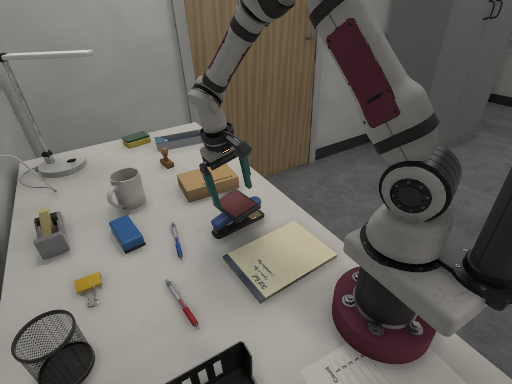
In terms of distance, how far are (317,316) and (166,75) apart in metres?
1.558

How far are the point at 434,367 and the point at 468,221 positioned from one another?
5.679ft

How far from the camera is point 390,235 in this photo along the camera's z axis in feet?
1.338

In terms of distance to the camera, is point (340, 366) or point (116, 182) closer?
point (340, 366)

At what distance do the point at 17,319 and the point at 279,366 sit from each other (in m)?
0.502

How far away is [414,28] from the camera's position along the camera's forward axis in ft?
7.170

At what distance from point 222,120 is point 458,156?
2.643m

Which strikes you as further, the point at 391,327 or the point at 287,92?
the point at 287,92

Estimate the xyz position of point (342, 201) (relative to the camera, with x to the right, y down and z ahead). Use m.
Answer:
(0.590, 0.065, 2.108)

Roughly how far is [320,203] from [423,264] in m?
1.691

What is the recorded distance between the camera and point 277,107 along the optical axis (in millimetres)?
2164

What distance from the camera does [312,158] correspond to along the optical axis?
256.6 cm

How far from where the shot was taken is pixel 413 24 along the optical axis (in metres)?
2.183

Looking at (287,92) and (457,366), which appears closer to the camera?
(457,366)

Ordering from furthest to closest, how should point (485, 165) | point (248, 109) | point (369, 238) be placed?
point (485, 165) > point (248, 109) > point (369, 238)

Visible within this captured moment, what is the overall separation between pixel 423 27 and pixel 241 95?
1358 millimetres

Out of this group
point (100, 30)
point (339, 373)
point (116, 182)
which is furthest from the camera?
point (100, 30)

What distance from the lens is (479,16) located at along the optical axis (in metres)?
2.116

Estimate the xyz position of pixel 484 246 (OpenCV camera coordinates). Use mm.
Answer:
(275, 65, 371)

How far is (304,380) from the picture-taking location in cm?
47.7

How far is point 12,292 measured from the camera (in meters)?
0.643

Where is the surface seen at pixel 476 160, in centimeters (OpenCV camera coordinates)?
(178.9, -25.6, 250.8)

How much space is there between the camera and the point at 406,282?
1.313 ft
